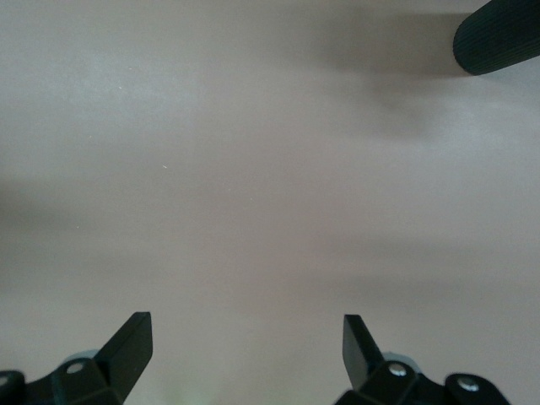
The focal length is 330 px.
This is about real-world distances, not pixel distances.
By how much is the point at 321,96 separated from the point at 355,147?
101 mm

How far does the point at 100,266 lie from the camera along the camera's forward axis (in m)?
0.579

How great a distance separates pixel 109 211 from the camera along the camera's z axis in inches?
22.11

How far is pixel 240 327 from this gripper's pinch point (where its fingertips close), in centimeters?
47.2

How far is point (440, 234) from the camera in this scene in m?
0.574

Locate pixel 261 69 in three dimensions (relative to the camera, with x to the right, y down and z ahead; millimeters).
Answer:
(-18, -216, 524)

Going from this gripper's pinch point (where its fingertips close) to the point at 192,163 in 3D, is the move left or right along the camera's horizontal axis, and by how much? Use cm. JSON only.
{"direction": "left", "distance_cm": 12.2}

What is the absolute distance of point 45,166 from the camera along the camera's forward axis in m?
0.548

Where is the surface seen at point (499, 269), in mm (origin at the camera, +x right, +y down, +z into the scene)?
(412, 119, 587)

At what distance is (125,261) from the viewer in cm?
57.7

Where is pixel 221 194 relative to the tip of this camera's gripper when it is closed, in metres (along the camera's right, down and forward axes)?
(-0.076, -0.076, 0.395)

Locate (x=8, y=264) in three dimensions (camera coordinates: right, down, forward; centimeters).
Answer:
(-46.9, 10.8, 57.7)

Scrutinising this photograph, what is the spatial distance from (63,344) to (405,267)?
0.647 m

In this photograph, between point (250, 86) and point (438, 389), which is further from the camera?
point (250, 86)

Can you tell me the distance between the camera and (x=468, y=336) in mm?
609

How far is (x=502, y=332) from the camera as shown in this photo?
0.609m

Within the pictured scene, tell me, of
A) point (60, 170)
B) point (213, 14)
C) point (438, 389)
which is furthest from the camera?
point (60, 170)

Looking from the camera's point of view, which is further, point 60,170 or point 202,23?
point 60,170

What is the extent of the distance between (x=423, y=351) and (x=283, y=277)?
0.307m

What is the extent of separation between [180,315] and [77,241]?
22.5 cm

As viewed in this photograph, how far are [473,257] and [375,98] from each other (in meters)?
0.336

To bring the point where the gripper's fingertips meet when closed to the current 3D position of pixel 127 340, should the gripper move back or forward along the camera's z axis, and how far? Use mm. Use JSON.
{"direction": "back", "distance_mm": 39}

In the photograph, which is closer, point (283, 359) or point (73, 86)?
point (73, 86)

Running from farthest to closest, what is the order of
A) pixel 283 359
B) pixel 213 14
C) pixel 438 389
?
1. pixel 283 359
2. pixel 213 14
3. pixel 438 389

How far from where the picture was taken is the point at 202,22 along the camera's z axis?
51.1cm

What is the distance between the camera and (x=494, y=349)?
0.614 m

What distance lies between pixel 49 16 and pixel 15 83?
0.397 feet
